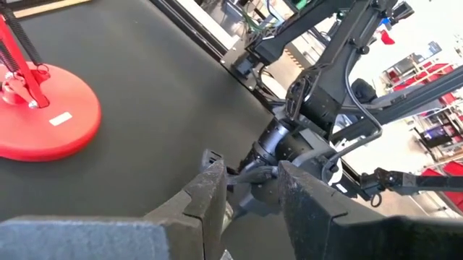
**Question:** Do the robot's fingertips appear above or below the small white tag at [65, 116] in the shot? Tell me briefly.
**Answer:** The robot's fingertips appear below the small white tag at [65, 116] in the shot.

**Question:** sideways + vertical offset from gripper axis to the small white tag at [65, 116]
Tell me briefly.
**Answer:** Move the gripper 24.4 cm left and 3.5 cm down.

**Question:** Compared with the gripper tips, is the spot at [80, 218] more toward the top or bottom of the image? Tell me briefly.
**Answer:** The spot at [80, 218] is closer to the bottom edge than the gripper tips.

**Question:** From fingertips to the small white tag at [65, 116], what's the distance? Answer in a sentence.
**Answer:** The gap between the jaw tips and the small white tag at [65, 116] is about 32.6 cm.

